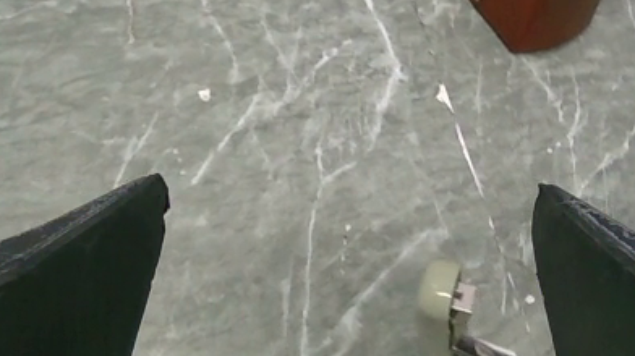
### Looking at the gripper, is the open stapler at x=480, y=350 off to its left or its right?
right

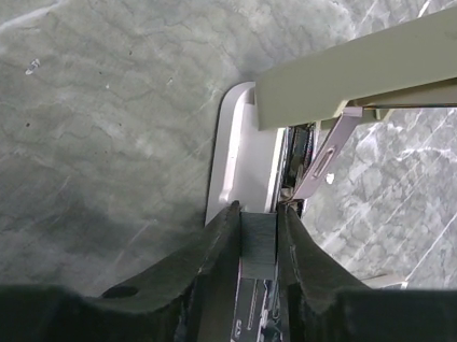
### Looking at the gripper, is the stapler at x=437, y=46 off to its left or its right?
right

